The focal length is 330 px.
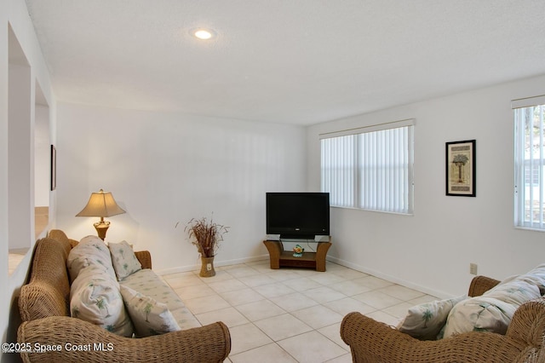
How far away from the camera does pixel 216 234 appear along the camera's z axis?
5207 mm

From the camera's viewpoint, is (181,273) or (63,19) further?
(181,273)

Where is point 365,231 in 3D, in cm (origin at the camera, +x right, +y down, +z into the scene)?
(136, 73, 488)

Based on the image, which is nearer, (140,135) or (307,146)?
(140,135)

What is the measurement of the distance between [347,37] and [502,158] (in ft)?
7.31

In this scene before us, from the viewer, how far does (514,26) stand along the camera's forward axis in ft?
6.75

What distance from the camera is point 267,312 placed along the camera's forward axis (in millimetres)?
3475

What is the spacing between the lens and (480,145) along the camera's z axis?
11.5ft

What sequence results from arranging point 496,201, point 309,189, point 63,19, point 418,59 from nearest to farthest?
point 63,19 → point 418,59 → point 496,201 → point 309,189

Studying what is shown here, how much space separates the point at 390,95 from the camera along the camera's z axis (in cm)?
377

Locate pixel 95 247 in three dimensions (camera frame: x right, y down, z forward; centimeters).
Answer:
(-147, 55, 277)

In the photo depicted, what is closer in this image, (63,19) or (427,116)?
(63,19)

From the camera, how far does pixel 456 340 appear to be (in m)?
1.38

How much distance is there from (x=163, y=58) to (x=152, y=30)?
1.67 feet

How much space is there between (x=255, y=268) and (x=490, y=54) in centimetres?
396

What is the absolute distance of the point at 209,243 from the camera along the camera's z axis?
473 centimetres

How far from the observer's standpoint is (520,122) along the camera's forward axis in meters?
3.20

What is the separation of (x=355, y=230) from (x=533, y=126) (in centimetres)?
259

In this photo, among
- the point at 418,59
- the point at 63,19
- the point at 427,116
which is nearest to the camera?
the point at 63,19

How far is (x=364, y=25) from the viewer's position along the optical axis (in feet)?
6.68

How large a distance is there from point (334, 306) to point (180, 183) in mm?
2750

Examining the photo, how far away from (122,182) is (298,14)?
356cm

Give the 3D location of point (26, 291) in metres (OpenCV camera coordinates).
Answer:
(-1.08, 0.49, 1.47)
